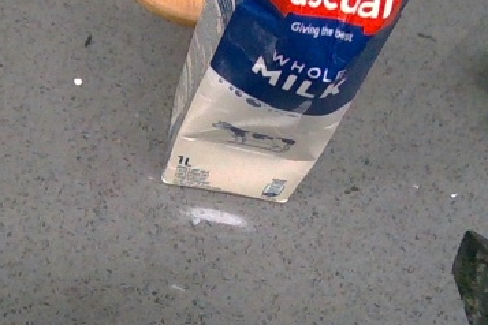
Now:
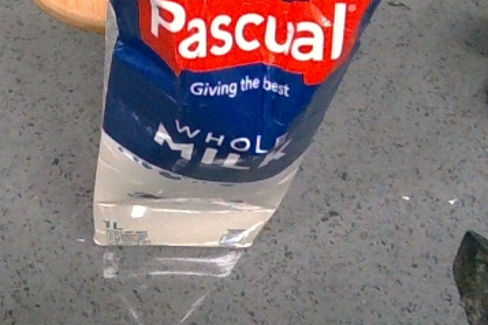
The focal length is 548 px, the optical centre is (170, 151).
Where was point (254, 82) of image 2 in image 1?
[330, 31]
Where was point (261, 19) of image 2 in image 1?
out of view
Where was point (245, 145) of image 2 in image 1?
[317, 74]
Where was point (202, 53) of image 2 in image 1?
[303, 3]
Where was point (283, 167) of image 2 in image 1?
[334, 108]
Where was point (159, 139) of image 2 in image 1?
[255, 69]
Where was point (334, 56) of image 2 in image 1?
[384, 16]
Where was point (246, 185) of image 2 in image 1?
[305, 118]
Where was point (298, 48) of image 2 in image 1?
[362, 9]
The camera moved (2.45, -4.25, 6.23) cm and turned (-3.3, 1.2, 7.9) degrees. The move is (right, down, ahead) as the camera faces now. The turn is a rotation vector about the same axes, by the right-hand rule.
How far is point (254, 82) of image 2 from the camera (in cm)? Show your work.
Same point in image 1: (330, 31)
Lens distortion: small
Corrected for the turn = (330, 31) rotated by (3.3, -1.2, -7.9) degrees = (300, -22)
Shift in y = -22 - 82 = -104 px
Pixels from centre = -22 - 151 = -173 px
Depth = (focal length * move down - pixels from centre * move ahead) / shift = (548 * (-4.25) - (-173) * 6.23) / (-104) = (-2329 - (-1077.79)) / (-104) = -1251.21 / (-104) = 12.0 cm
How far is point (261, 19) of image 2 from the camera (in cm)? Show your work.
Same point in image 1: out of view, so can't triangulate
Depth ≈ 10.8 cm
